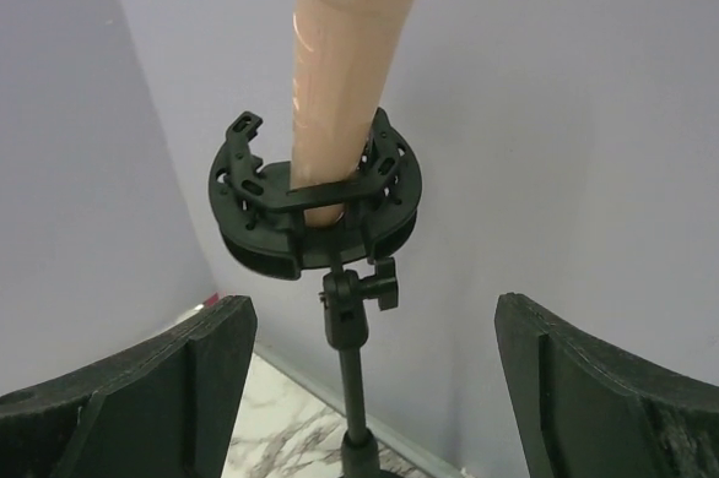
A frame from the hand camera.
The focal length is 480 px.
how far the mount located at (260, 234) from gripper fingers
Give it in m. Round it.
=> 0.09 m.
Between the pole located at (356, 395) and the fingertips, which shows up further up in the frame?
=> The fingertips.
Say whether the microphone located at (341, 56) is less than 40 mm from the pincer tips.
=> No.
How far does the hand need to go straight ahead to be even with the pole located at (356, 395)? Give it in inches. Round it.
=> 1 in.
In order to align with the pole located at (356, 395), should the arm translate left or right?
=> Left.
